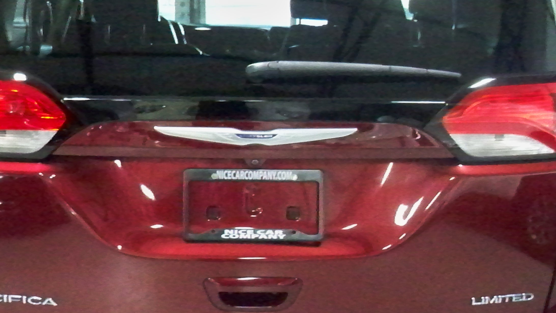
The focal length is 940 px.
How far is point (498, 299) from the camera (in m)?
2.139
